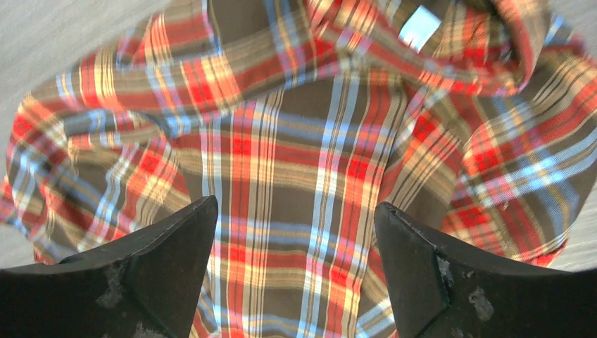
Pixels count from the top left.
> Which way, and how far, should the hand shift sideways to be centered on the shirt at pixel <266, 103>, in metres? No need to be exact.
0.03 metres left, roughly.
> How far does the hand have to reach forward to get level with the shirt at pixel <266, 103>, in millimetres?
138 millimetres from the fingertips.
